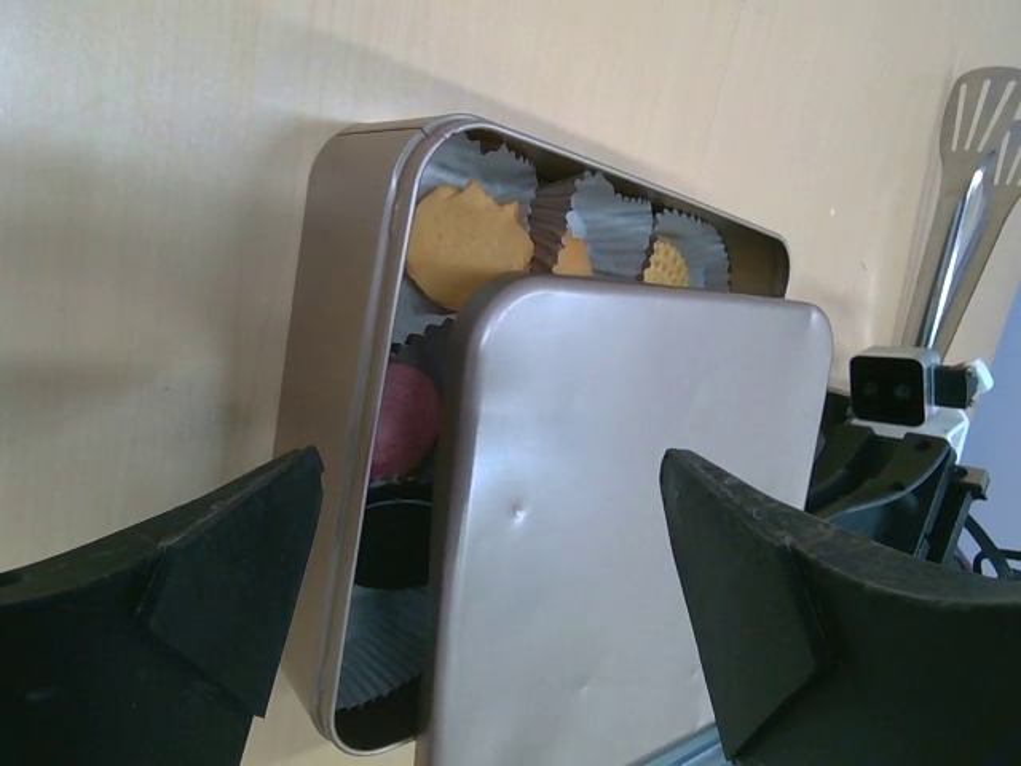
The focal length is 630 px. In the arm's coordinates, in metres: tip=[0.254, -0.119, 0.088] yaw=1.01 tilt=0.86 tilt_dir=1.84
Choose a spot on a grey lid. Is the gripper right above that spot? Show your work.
Grey lid: at (565, 663)
Going straight down, the gripper lands at: (458, 443)
Offset right in the picture ~ 0.036 m
Offset up in the picture ~ -0.085 m
Picture right, in the arm's axes = (cos(yaw), sin(yaw)) = (cos(1.01), sin(1.01)) = (0.532, 0.847)
Picture up, in the arm's axes = (-sin(yaw), cos(yaw)) = (-0.847, 0.532)
Move = offset right * picture right + offset up * picture up = 0.036 * (0.532, 0.847) + (-0.085) * (-0.847, 0.532) = (0.091, -0.015) m
New position = tip + move = (0.254, -0.119) + (0.091, -0.015) = (0.345, -0.134) m
Distance to move = sqrt(0.091**2 + (-0.015)**2) = 0.092 m
Lined up (within 0.02 m)? 0.092 >= 0.02, so no
